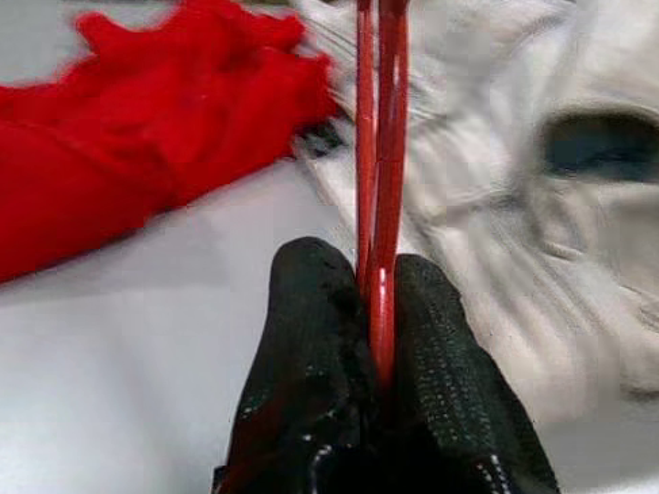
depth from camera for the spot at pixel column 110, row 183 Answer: In camera coordinates, the spot at pixel column 110, row 183 has a depth of 24.0 cm.
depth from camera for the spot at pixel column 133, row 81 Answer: In camera coordinates, the spot at pixel column 133, row 81 has a depth of 34.6 cm.
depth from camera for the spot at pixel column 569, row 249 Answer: In camera coordinates, the spot at pixel column 569, row 249 has a depth of 20.3 cm.
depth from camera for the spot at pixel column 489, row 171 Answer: In camera coordinates, the spot at pixel column 489, row 171 has a depth of 28.3 cm.
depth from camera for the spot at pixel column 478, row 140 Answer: In camera coordinates, the spot at pixel column 478, row 140 has a depth of 30.0 cm.
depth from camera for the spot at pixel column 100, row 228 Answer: In camera coordinates, the spot at pixel column 100, row 228 has a depth of 24.5 cm.
